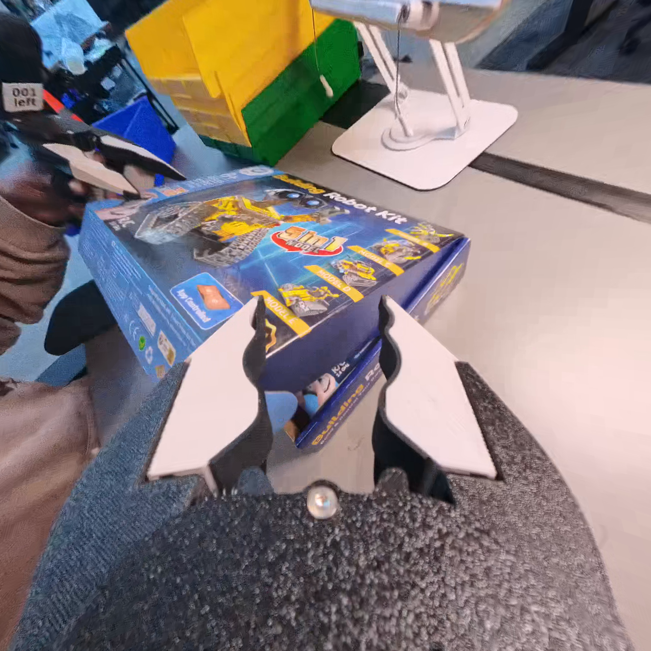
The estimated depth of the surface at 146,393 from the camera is 36.1 cm.
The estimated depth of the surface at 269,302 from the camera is 16.4 cm.
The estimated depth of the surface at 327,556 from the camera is 4.5 cm.
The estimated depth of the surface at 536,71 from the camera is 137.1 cm.
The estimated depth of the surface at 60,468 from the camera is 31.1 cm.
